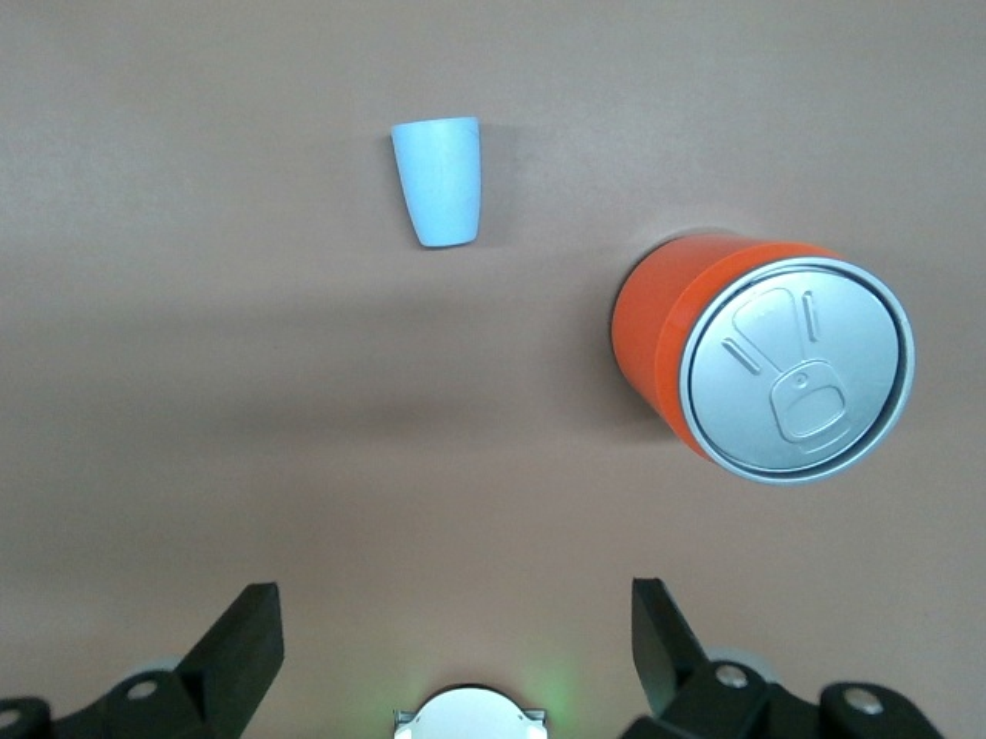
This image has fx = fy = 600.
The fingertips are 46 cm off the table.
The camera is 60 cm above the table.
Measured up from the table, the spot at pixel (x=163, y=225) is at 0 cm.
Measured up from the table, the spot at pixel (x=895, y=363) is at 20 cm.
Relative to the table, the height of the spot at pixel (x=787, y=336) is 20 cm.
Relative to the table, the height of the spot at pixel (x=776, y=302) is 20 cm.
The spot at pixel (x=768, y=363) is 20 cm above the table.
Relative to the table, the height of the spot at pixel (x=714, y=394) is 21 cm.
